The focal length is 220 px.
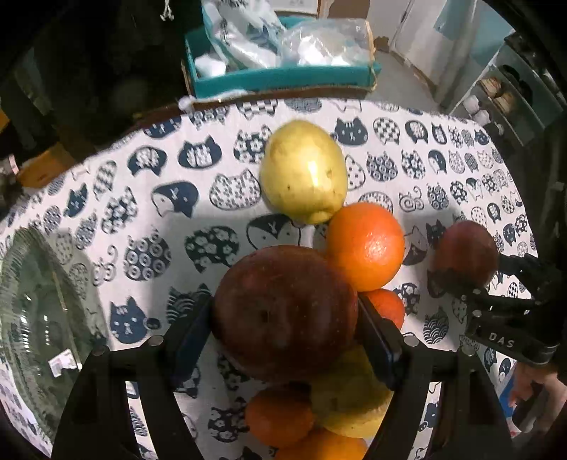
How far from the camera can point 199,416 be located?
0.347 feet

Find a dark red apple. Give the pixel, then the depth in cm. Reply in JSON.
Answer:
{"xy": [283, 311], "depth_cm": 8.0}

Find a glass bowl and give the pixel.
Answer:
[38, 318]

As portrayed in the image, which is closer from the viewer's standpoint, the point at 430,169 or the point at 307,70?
the point at 430,169

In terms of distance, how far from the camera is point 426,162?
0.216m

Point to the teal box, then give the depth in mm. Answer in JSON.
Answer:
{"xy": [283, 76], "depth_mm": 271}

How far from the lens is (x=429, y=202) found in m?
0.206

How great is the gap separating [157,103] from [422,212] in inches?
28.03

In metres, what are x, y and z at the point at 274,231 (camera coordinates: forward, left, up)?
(0.168, 0.006, 0.006)

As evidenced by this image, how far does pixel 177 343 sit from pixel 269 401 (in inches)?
2.89

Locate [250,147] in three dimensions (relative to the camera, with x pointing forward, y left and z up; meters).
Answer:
(0.182, 0.028, 0.083)

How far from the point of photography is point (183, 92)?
1.497 feet

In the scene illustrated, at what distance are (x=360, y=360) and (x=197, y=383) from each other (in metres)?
0.107

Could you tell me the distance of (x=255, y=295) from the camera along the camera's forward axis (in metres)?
0.086

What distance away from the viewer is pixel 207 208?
0.164 meters

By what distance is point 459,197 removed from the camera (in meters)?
0.216

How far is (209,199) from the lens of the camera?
16.6cm

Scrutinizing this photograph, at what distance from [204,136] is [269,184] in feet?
0.297

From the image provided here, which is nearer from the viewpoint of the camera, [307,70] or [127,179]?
[127,179]

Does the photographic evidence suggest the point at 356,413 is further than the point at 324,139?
No
